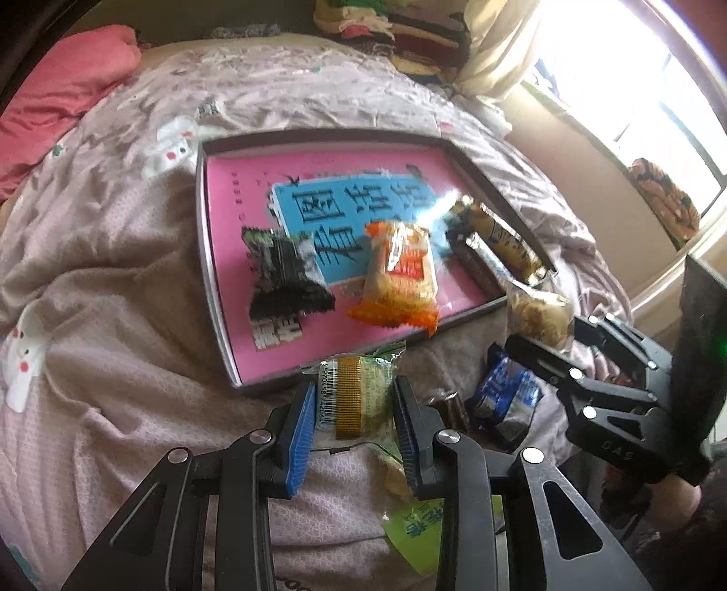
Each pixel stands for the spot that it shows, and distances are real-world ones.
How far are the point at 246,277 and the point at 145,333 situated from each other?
0.258 ft

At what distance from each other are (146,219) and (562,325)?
297mm

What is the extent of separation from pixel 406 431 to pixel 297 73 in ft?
2.269

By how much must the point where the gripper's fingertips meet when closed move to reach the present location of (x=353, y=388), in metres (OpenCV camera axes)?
(-0.002, -0.004, -0.020)

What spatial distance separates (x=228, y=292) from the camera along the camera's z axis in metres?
0.167

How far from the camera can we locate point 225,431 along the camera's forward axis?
118mm

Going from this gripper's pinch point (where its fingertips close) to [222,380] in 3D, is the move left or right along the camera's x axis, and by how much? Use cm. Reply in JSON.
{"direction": "left", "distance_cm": 7.2}

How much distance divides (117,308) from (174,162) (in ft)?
0.518

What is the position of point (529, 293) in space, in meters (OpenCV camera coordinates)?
(0.107, -0.011, 0.152)

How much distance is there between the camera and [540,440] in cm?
17.3

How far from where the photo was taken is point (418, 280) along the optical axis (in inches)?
6.48

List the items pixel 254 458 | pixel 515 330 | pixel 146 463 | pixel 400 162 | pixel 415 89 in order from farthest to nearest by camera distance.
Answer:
1. pixel 415 89
2. pixel 400 162
3. pixel 515 330
4. pixel 146 463
5. pixel 254 458

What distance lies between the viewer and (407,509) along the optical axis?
130 millimetres

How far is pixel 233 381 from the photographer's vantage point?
0.384 feet

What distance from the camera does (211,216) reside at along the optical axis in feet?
0.615

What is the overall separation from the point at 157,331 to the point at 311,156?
21.8 cm

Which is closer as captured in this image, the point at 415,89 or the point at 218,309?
the point at 218,309

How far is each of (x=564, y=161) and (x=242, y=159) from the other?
1759 mm

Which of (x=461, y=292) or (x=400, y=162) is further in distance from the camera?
(x=400, y=162)

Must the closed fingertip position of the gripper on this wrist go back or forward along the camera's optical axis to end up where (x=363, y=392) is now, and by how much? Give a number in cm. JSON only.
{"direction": "back", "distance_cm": 2.0}

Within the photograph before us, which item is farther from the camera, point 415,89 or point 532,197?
point 415,89

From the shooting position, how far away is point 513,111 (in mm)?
1247

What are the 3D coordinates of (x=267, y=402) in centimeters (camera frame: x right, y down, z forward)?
(-4.6, 4.6, 13.2)

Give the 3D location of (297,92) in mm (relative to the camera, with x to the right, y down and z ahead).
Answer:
(-107, -388, 377)

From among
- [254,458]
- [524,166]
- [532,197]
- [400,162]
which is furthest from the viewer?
[524,166]

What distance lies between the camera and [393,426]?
0.382 feet

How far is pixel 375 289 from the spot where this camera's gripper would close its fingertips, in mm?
55
